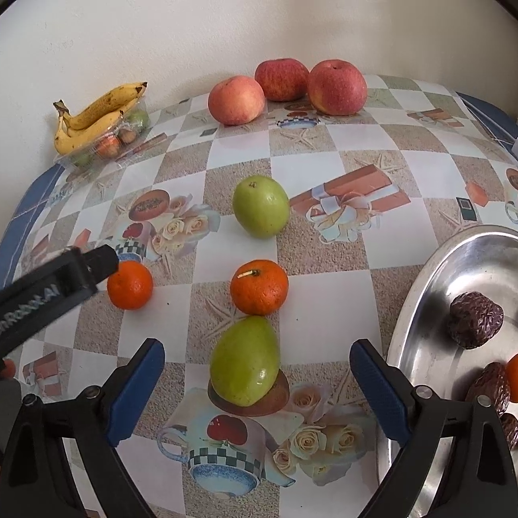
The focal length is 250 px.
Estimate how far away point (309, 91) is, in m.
0.23
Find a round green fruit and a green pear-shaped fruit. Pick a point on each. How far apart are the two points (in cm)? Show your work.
Round green fruit: pixel (259, 202), depth ≈ 15.0 cm
Green pear-shaped fruit: pixel (246, 355), depth ≈ 12.3 cm
Offset across the image ≈ 8.8 cm
Depth offset = 15.0 − 12.3 = 2.7 cm
Straight-line distance = √(offset across the image² + depth offset²) = √(8.8² + 2.7²) = 9.2 cm
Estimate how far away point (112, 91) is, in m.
0.25
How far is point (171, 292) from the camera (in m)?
0.19
